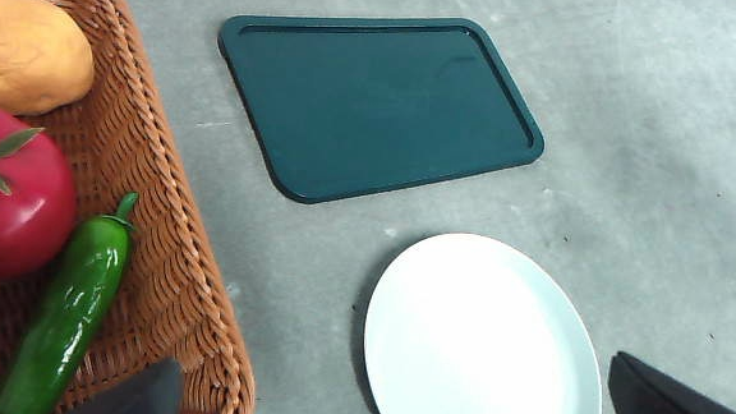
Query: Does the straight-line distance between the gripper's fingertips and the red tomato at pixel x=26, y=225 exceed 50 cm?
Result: No
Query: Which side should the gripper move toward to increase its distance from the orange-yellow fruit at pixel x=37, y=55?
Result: Right
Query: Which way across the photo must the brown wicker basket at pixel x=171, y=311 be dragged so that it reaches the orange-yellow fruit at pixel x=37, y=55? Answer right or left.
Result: Left
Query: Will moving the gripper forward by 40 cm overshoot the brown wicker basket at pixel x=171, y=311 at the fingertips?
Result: Yes
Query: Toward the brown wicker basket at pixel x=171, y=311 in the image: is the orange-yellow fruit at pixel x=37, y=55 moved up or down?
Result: Down
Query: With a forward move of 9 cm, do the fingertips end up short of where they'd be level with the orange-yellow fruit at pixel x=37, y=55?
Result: Yes
